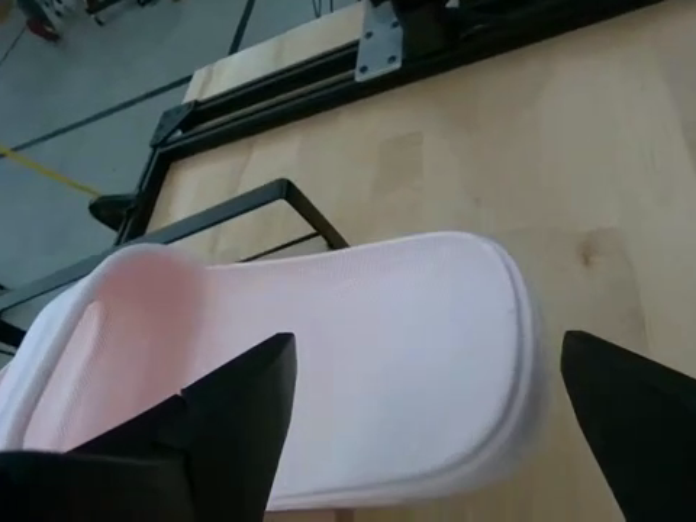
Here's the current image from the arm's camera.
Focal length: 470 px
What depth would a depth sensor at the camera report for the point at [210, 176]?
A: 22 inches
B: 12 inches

A

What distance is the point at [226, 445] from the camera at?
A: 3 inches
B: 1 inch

A

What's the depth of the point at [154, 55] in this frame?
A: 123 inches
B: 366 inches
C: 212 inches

A

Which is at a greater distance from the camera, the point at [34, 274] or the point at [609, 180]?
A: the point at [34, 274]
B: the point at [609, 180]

A

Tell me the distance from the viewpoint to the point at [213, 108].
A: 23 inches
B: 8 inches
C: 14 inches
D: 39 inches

A

